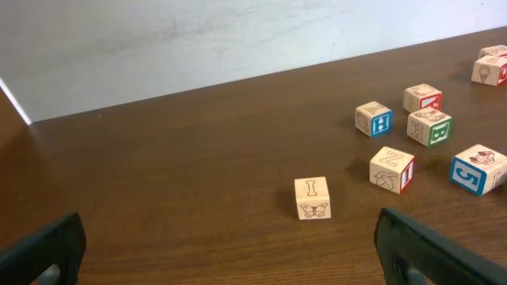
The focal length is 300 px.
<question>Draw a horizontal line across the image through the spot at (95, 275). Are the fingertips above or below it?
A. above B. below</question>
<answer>A.</answer>
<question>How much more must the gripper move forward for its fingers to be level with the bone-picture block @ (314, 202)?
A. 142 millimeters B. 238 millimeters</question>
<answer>A.</answer>
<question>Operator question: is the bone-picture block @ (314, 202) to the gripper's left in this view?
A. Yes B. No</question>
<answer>B.</answer>
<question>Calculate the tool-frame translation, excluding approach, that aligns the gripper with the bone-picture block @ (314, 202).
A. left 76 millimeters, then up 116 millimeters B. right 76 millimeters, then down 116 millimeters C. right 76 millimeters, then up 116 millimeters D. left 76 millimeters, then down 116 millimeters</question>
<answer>B.</answer>
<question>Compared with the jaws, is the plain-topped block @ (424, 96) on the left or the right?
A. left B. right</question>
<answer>B.</answer>
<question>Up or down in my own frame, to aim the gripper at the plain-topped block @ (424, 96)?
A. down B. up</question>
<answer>A.</answer>
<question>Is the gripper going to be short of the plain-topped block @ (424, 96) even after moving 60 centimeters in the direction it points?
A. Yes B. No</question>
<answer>B.</answer>
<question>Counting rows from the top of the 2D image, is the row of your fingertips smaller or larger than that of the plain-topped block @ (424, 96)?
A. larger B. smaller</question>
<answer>A.</answer>
